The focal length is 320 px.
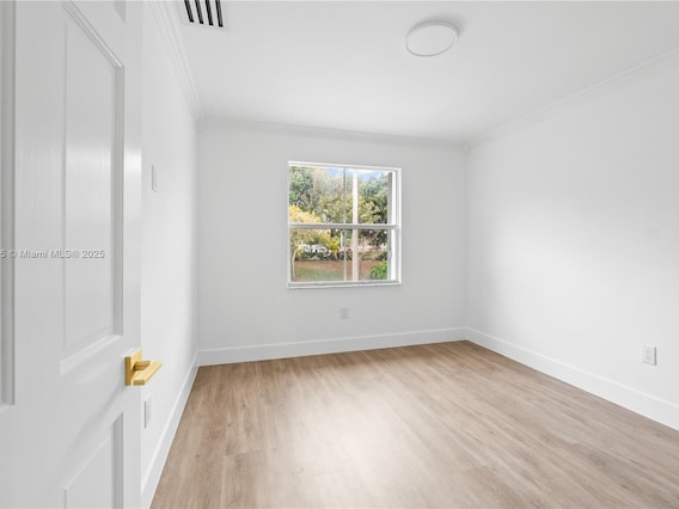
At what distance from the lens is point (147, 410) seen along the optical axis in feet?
4.69

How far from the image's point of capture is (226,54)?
6.79ft

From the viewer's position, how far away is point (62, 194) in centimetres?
53

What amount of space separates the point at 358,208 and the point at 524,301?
76.5 inches

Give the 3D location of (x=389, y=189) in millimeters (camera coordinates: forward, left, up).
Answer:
(3830, -580, 767)

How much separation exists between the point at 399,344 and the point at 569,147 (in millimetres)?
2491

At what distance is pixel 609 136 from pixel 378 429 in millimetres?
2724

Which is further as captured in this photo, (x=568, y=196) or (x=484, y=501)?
(x=568, y=196)

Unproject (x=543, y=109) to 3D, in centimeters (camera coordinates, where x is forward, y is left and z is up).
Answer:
(293, -182, 130)

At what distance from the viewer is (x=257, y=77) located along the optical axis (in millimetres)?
2352

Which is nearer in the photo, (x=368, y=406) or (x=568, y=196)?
(x=368, y=406)

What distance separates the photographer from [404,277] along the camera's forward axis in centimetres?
377

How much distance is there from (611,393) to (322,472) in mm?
2278

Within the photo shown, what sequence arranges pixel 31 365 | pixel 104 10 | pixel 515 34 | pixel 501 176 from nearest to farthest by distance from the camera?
pixel 31 365, pixel 104 10, pixel 515 34, pixel 501 176

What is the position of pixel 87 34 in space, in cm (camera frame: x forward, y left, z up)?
(61, 48, 42)

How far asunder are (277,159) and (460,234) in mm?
2336

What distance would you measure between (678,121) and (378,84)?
196cm

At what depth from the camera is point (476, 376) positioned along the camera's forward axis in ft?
9.46

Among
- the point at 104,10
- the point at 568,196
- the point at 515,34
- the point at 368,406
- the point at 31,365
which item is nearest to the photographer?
the point at 31,365

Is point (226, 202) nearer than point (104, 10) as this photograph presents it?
No

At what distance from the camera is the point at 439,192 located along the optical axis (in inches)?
153

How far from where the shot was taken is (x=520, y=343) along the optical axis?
128 inches

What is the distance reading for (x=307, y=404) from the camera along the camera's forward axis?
2363 millimetres
